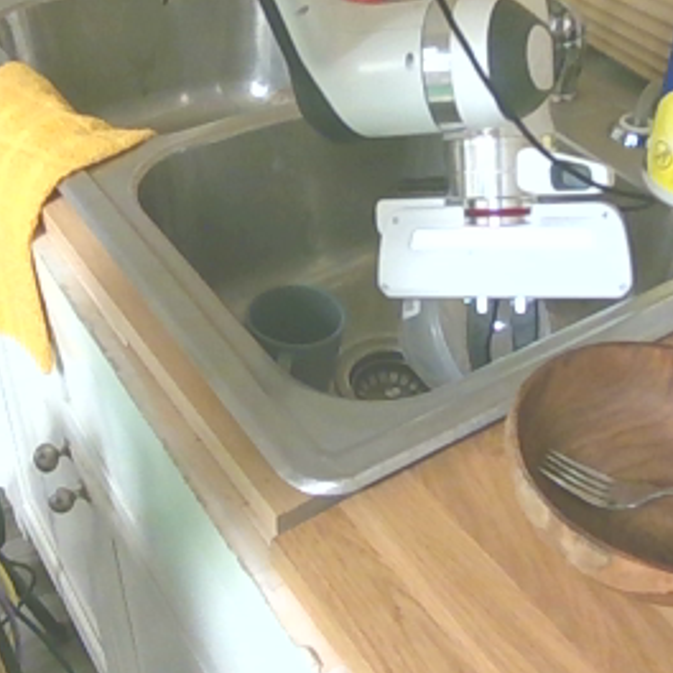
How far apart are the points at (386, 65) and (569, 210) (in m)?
0.183
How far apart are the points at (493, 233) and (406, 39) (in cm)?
18.3
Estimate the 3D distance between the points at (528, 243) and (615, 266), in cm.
6.6
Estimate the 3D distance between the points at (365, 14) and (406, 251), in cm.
19.8
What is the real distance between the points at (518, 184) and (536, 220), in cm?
3.6
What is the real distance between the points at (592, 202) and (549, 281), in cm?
6.9
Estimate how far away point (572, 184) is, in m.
0.731
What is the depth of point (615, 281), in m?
0.739
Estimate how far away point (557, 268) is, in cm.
75.4
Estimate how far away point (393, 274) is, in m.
0.803
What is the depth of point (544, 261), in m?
0.758
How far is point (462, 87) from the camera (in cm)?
65.5
